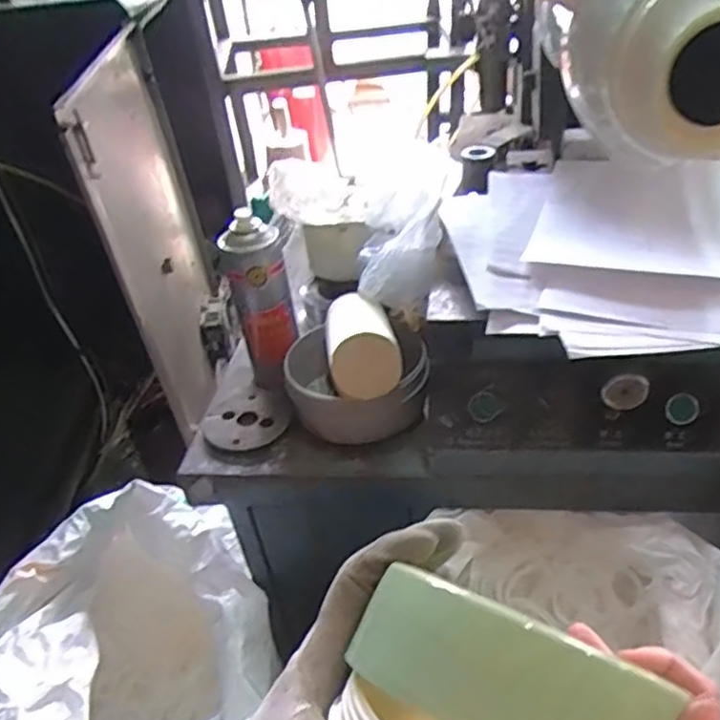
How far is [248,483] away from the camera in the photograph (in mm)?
732

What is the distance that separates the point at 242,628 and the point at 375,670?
0.519 meters

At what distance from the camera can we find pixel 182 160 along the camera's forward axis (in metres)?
1.540

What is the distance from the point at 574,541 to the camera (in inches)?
26.54

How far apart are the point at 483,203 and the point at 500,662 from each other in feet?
1.806

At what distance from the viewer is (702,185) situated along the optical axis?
0.705 meters

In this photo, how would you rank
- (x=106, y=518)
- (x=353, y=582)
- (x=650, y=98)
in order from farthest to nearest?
(x=106, y=518)
(x=650, y=98)
(x=353, y=582)

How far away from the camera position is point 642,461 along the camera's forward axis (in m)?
0.634

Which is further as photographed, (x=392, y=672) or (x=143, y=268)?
(x=143, y=268)

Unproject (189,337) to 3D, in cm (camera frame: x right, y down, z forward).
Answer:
(-36.1, -4.3, 150.0)

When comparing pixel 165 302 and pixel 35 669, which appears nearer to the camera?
pixel 35 669

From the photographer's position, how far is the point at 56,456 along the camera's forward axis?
1.666m

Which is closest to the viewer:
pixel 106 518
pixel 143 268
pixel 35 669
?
pixel 35 669

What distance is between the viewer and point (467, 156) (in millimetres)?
823

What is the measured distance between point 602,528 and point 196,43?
135.6 centimetres

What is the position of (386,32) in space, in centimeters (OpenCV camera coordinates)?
(7.4, -84.8, 189.4)

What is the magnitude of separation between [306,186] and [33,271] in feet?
2.345

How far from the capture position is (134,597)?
35.71 inches

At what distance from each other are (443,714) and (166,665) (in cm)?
79.1

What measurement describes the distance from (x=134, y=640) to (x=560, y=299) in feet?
2.398

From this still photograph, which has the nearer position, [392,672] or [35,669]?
[392,672]

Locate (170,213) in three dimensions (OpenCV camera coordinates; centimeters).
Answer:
(-39.8, -30.5, 152.2)

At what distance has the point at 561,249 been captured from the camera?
65.6 cm
